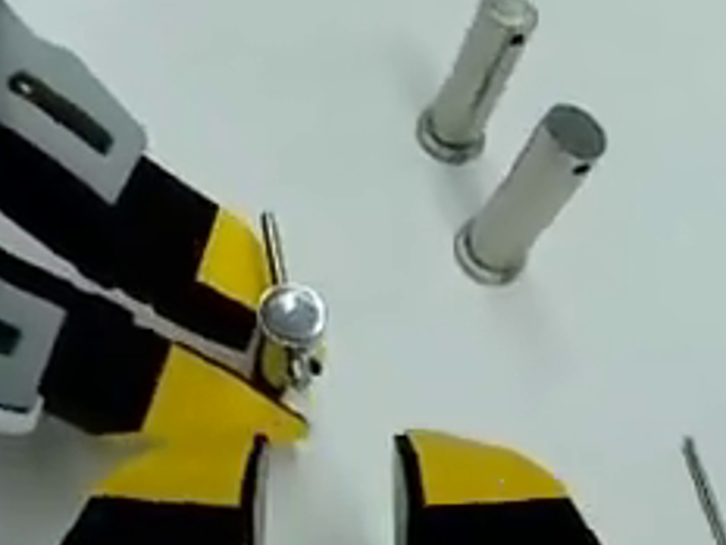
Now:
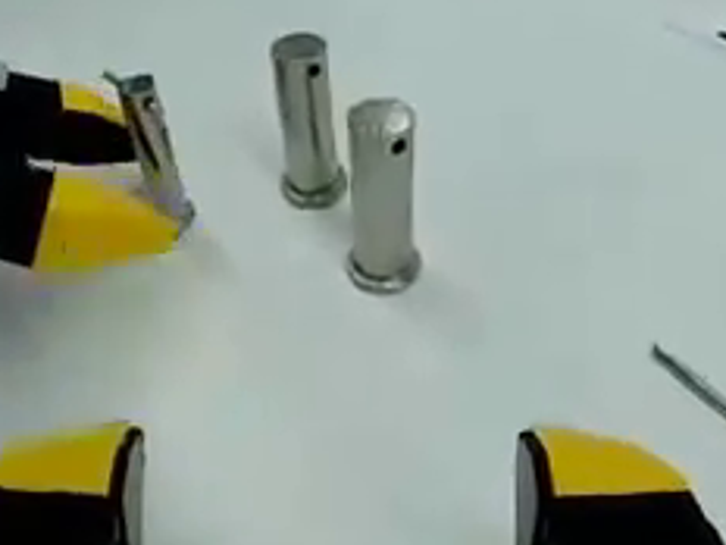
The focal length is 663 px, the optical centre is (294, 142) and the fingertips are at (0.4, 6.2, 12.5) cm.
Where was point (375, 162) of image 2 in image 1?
[547, 168]
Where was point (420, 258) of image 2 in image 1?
[526, 261]
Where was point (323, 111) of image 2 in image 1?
[501, 75]
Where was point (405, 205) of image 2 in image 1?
[550, 215]
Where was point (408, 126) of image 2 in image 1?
[597, 151]
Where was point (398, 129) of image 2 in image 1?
[590, 155]
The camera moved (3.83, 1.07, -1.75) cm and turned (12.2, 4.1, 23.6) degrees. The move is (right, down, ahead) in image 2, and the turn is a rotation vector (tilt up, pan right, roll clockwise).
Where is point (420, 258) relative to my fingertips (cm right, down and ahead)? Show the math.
Same point in image 1: (526, 261)
Lens distortion: too large to triangulate
Depth by eye: about 22.4 cm
Right of the camera: about 4.4 cm
Down from the camera: about 4.0 cm
Offset = (right, down, depth) - fingertips = (4.4, 4.0, 22.4) - (0.4, 6.2, 12.5) = (4.0, -2.2, 9.9) cm
Would closing now pinch that exact spot? no
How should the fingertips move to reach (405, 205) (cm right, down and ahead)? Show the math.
Same point in image 1: (550, 215)
Lens distortion: too large to triangulate
Depth by eye: about 20.0 cm
Right of the camera = (x - centre x) * depth / focal length = (405 - 294) * 20.0 / 663 = 3.3 cm
Down from the camera = (y - centre y) * depth / focal length = (205 - 142) * 20.0 / 663 = 1.9 cm
Offset = (right, down, depth) - fingertips = (3.3, 1.9, 20.0) - (0.4, 6.2, 12.5) = (2.9, -4.3, 7.5) cm
Would closing now pinch that exact spot? no
